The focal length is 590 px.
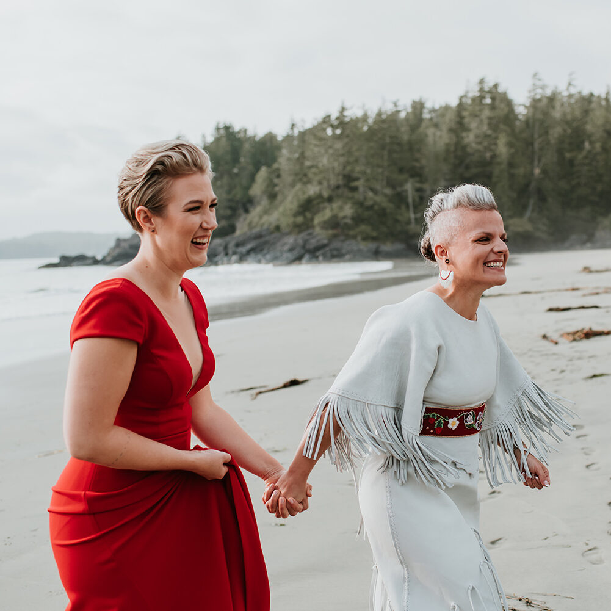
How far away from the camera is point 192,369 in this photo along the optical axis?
1894mm

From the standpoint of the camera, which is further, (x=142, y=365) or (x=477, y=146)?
(x=477, y=146)

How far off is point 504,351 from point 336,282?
2017cm

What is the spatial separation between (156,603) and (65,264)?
7752 centimetres

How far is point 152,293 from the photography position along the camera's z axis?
70.6 inches

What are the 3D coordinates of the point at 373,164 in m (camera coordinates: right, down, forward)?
(7.13, -14.71, 61.19)

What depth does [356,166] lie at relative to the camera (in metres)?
60.2

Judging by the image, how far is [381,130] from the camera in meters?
61.3

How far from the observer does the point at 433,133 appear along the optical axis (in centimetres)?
6334

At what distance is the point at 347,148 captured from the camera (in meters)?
60.7

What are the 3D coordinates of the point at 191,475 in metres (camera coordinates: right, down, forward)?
(-0.36, 0.53, 1.83)

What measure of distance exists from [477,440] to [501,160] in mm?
61880

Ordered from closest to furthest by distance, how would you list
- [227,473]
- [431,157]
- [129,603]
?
1. [129,603]
2. [227,473]
3. [431,157]

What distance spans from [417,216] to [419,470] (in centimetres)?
5830

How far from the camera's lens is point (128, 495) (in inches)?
65.3

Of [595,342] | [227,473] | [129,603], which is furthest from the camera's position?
[595,342]

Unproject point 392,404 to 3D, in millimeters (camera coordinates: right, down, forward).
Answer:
(313, 359, 2119)

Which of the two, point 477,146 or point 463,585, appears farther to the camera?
point 477,146

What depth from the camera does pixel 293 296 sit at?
1770 cm

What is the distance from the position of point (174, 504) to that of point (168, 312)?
582mm

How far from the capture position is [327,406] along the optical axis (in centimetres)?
216

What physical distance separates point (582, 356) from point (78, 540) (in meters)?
5.47

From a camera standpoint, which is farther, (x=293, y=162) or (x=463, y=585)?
(x=293, y=162)
